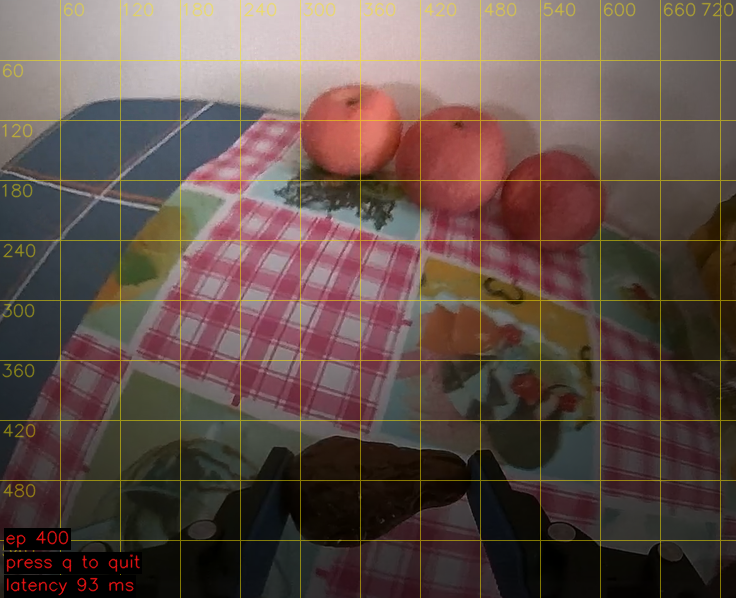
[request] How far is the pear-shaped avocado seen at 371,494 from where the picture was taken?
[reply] 8.6 cm
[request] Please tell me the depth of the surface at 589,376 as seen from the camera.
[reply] 19.6 cm
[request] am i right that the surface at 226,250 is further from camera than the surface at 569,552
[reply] yes
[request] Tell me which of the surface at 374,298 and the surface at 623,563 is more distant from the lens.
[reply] the surface at 374,298
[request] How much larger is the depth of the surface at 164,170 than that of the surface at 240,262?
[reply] 5.4 cm
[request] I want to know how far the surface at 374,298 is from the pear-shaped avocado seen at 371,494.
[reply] 12.8 cm
